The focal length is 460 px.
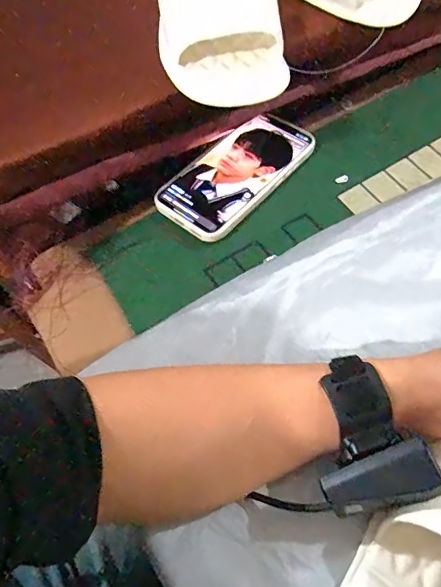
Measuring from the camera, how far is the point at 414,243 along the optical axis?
0.42 m

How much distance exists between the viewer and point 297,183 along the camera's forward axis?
45.2cm

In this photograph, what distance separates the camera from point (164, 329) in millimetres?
377

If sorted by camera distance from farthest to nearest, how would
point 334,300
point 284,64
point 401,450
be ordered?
point 334,300 → point 284,64 → point 401,450

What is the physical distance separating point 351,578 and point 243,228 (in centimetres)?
28.6

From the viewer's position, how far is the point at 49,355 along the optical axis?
1.271 ft

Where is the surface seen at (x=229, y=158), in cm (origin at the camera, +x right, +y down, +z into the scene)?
(0.9, -13.4, 45.7)

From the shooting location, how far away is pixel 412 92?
0.52 metres

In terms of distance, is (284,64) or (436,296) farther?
(436,296)

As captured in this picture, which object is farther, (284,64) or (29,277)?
(29,277)

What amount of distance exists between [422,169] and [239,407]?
326 millimetres

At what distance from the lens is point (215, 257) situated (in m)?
0.42

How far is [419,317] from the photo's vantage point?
39.8 cm

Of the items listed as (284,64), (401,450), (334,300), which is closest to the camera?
(401,450)

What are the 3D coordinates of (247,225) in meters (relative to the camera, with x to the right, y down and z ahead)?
(0.026, -0.064, 0.434)

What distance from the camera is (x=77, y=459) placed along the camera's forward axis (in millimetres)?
273

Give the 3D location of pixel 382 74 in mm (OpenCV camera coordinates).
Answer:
(177, -240, 505)

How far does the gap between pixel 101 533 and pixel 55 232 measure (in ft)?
0.89

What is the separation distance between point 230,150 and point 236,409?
0.907 feet

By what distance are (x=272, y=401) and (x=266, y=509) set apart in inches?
3.33

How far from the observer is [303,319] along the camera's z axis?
39.6 cm

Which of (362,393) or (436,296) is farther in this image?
(436,296)

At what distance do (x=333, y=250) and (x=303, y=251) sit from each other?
0.03 meters
